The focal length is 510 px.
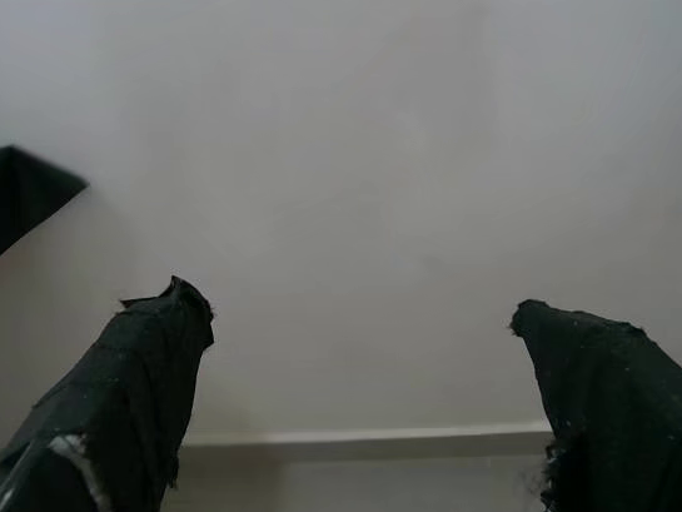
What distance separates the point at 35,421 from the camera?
61 mm

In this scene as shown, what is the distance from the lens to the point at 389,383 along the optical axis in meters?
0.807

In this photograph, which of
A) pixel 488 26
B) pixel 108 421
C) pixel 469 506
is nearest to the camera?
pixel 108 421

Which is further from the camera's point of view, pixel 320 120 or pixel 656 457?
pixel 320 120

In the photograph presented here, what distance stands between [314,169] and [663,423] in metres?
0.528

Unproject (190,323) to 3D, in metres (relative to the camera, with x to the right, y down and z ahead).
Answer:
(-0.028, 0.013, 0.096)

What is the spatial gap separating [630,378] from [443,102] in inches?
19.18

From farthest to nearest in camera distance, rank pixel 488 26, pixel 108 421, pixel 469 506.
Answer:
pixel 469 506 > pixel 488 26 > pixel 108 421

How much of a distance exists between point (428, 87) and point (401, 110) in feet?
0.119

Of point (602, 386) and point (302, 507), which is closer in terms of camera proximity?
point (602, 386)

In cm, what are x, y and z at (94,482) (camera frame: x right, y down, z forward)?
(-3.0, 2.8, 6.2)

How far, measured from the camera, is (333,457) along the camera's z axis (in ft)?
2.957

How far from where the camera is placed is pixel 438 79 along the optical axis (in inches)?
19.98

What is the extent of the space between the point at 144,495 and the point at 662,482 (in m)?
0.069

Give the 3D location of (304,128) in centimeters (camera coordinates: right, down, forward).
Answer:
(-3.9, -13.7, 54.4)

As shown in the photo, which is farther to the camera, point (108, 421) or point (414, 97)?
point (414, 97)

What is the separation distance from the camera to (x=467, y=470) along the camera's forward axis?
33.85 inches

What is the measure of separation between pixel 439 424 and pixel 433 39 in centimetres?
63.0

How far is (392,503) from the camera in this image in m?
0.833

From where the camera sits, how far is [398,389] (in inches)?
32.06

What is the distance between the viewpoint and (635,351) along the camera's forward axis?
0.245 ft

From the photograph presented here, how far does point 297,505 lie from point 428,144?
0.633m

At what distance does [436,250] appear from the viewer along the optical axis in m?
0.635
